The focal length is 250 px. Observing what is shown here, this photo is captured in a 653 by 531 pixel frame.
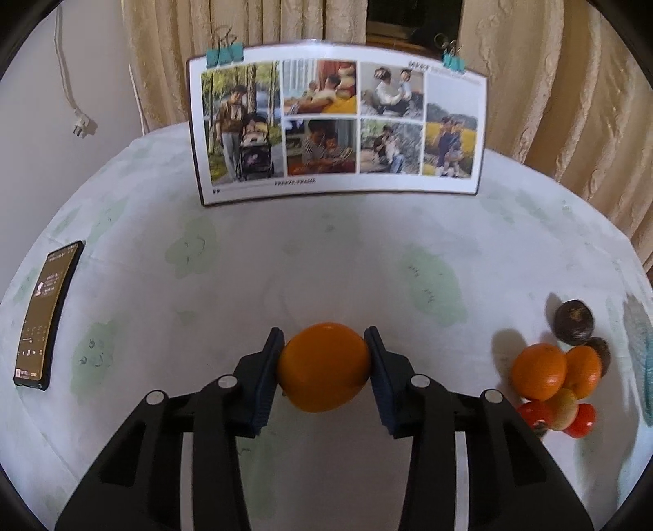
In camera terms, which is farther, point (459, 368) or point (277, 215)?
point (277, 215)

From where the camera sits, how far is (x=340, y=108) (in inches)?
7.12

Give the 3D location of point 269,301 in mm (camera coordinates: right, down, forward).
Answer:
(-33, 20, 153)

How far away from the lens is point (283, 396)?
117 mm

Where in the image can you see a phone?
(43, 319)

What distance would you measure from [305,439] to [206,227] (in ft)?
0.574

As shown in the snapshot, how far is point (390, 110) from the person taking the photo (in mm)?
185

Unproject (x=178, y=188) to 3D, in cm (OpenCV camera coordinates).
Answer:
(-16.0, -9.0, 23.4)

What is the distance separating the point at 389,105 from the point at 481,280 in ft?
0.549

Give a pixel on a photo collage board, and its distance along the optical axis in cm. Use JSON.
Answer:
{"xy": [339, 127], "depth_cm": 19.0}

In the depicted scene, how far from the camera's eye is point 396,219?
0.205m

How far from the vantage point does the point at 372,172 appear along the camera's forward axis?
0.217m

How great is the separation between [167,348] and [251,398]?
3.71 inches

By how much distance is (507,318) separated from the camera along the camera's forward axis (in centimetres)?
14.5

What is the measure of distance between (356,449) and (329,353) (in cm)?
5.9

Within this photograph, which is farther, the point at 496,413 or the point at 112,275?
the point at 112,275

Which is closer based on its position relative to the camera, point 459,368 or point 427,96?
point 459,368

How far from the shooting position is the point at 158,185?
239mm

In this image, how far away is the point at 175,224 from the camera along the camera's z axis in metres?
0.197
